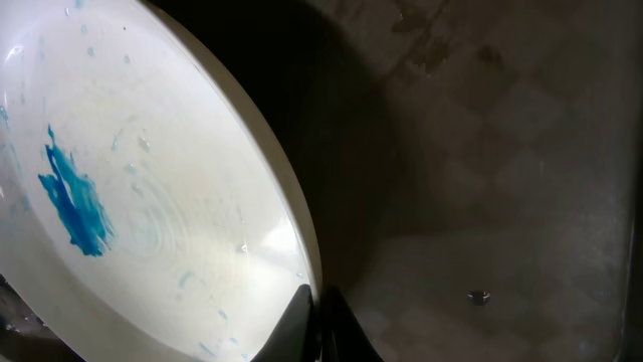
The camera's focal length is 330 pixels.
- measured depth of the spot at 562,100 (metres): 0.078
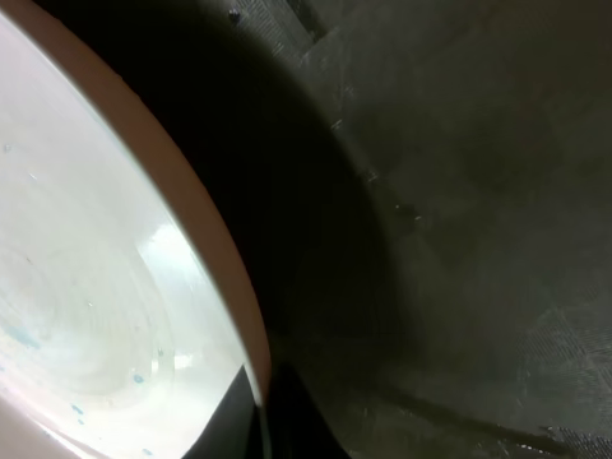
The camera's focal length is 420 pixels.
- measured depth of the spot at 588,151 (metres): 0.066
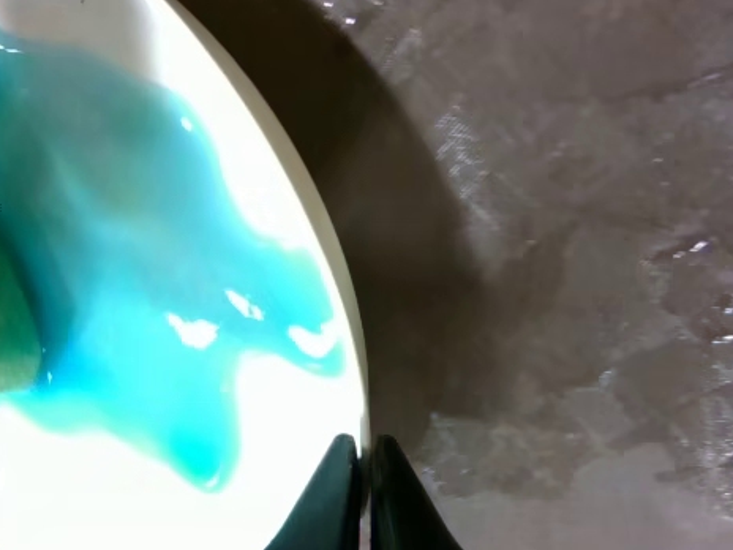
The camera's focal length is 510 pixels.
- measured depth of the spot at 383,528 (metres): 0.064
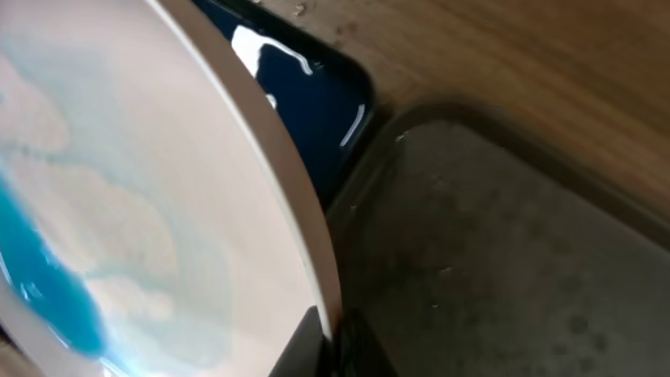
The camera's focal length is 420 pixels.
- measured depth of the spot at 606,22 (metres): 0.254
